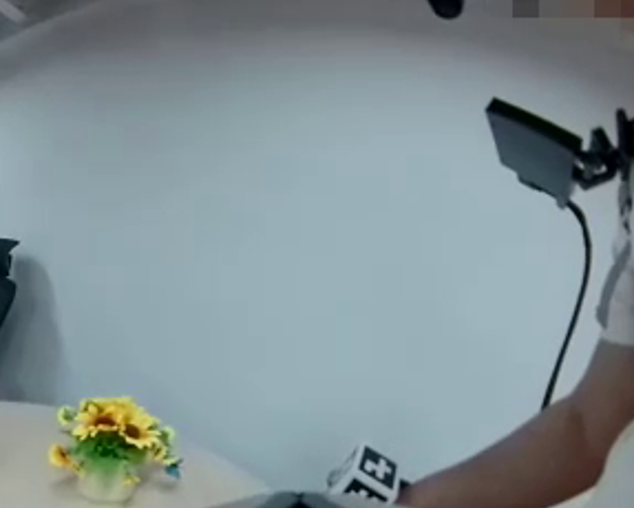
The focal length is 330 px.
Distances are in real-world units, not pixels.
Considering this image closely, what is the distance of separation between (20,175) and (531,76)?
2506 mm

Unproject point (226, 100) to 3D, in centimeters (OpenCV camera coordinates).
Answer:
(-36.4, -66.4, 137.1)

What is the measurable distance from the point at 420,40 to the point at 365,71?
301mm

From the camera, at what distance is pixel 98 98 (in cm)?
148.0

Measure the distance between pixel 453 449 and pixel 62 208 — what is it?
194.1 centimetres

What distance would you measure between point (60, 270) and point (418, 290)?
1512 mm

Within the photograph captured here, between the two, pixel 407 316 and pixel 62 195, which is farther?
pixel 62 195

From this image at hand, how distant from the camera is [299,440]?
1.02 m

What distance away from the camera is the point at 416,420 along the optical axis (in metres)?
1.01

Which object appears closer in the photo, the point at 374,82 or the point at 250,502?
the point at 250,502

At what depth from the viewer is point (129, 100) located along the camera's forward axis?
144.2cm

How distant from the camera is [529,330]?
1.05 metres

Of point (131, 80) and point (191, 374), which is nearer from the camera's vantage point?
point (191, 374)

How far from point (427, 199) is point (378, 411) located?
0.75m

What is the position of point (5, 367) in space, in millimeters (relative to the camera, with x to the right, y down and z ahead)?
(-1577, 503, 1189)

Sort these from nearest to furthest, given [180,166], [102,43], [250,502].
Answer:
[250,502] < [180,166] < [102,43]

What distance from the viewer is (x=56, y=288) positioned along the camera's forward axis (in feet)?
4.10

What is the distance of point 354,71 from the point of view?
1.35m

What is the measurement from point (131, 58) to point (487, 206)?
1779mm

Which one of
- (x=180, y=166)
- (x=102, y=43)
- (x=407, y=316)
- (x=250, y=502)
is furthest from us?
(x=102, y=43)

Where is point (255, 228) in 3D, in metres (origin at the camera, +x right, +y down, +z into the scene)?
(-0.224, -0.097, 1.222)

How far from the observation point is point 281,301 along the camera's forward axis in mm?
1149

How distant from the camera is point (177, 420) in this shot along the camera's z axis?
1074 millimetres
